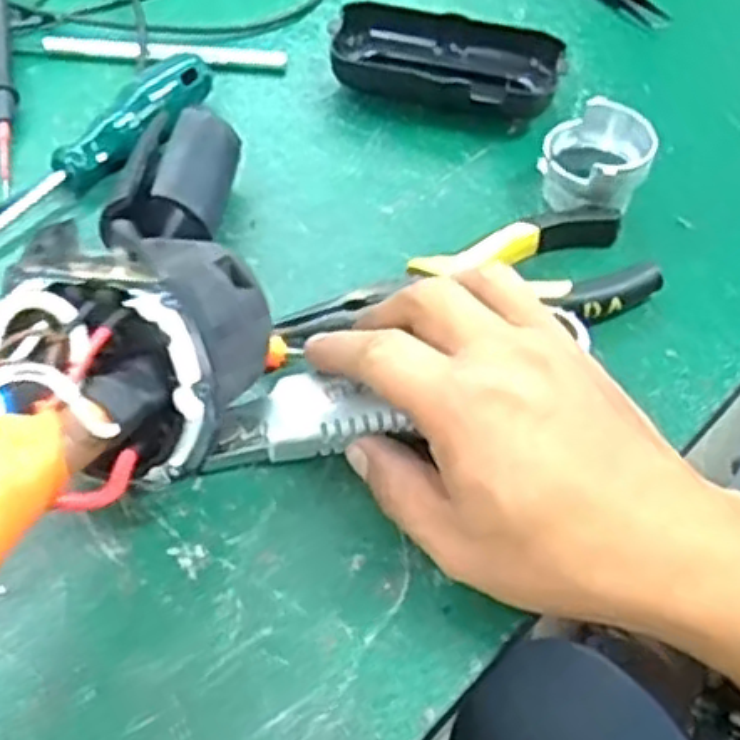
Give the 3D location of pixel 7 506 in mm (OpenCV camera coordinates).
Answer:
(-86, 33, 234)

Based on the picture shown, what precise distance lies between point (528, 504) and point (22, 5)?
388mm

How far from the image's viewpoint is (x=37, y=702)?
290 mm

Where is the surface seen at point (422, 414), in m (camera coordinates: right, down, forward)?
(0.016, 0.013, 0.295)

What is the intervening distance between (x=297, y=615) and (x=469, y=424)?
3.37 inches

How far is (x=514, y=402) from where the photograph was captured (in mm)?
283

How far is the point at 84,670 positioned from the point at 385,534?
0.341 feet

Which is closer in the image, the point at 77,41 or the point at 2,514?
the point at 2,514

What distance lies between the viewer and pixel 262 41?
0.504 metres

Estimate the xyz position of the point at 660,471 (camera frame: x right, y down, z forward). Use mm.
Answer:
(86, 30, 288)

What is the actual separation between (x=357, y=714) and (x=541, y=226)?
21.7cm

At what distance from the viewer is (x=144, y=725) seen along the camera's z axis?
288mm

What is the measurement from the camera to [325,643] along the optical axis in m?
0.306

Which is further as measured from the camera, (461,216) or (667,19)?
(667,19)

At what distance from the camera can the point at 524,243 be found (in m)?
0.410

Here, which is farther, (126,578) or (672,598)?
(126,578)

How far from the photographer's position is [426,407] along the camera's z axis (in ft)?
0.958

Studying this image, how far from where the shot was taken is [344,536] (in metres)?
0.328

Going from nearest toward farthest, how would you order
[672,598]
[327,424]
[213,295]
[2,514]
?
1. [2,514]
2. [672,598]
3. [213,295]
4. [327,424]

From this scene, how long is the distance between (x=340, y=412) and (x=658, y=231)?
18.3cm

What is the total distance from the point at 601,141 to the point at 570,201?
1.31 inches

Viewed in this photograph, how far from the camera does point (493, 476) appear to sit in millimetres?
283

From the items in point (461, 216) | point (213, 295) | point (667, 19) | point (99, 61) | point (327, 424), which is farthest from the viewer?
point (667, 19)
